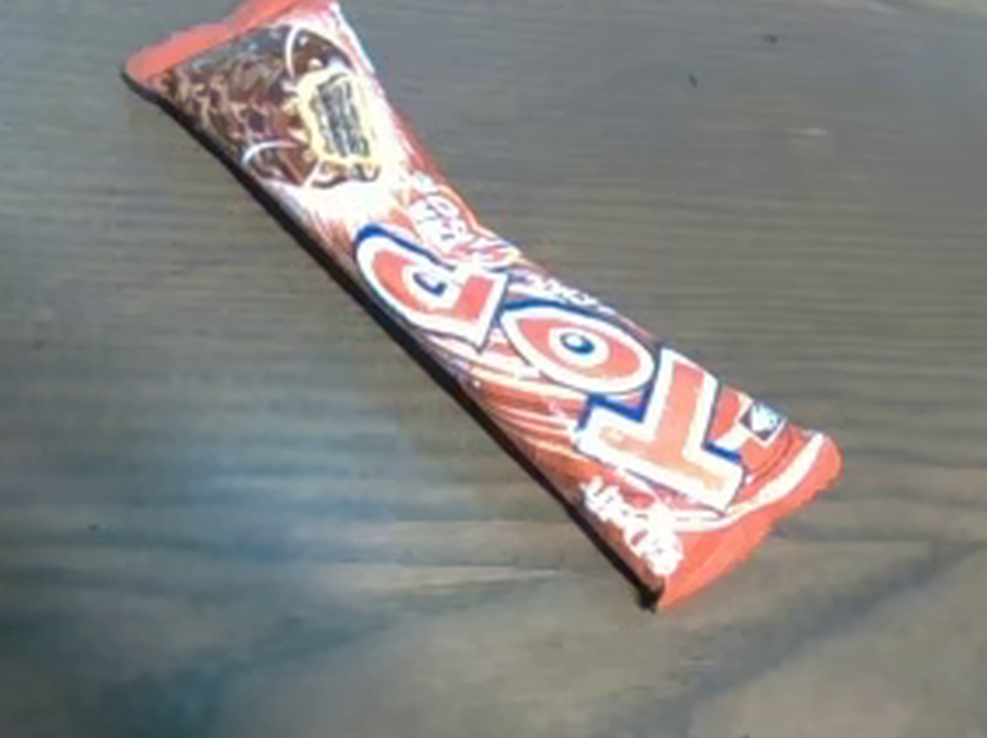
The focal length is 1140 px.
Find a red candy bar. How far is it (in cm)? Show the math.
Location: (677, 459)
Edge pixels: (236, 15), (758, 537)
Apparent size = √((758 − 236)² + (537 − 15)²) = 738 px
Real size ≈ 16.2 cm
Distance = focal length × real size ÷ apparent size = 1140 × 16.2 ÷ 738 = 25.0 cm
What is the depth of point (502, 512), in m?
0.239
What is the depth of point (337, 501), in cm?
23.0
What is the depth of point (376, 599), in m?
0.223
